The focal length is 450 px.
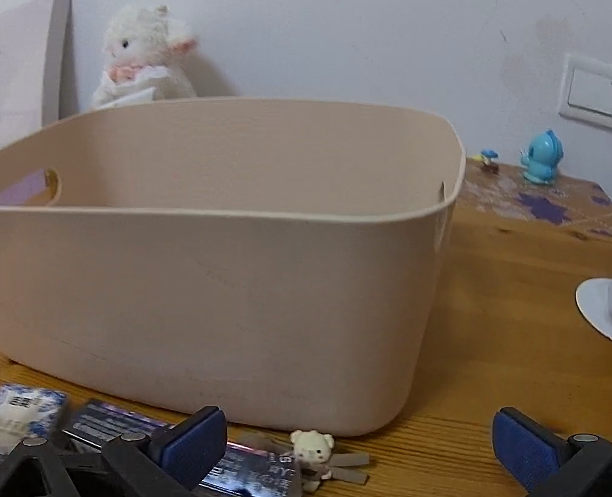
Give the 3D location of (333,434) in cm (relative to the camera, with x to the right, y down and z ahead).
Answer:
(1.1, 8.0, 18.4)

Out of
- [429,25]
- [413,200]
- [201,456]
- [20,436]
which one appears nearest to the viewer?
[201,456]

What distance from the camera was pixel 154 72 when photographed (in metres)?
0.52

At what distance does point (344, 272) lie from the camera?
137 millimetres

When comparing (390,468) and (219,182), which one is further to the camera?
(219,182)

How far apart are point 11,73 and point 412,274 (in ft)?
2.65

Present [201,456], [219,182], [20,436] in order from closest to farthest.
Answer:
[201,456] < [20,436] < [219,182]

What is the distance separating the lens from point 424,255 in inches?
5.57

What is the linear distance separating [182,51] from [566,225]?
19.56 inches

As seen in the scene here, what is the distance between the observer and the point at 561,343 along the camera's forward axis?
0.24 m

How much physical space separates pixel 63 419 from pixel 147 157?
0.22 m

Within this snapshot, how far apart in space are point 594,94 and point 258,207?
1.495ft

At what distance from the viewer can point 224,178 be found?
33.9cm

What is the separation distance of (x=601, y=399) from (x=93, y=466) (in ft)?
0.80

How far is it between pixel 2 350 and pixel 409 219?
0.821 ft

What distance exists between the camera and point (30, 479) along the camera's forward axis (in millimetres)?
72

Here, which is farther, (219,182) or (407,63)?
(407,63)

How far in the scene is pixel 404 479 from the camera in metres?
0.17

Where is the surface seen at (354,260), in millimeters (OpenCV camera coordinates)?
(14, 4, 135)

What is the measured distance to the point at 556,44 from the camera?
0.47 metres

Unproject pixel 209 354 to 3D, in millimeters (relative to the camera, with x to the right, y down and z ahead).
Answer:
(-38, 40, 169)

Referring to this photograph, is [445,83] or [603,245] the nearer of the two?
[603,245]

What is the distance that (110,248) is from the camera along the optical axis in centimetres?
14.9
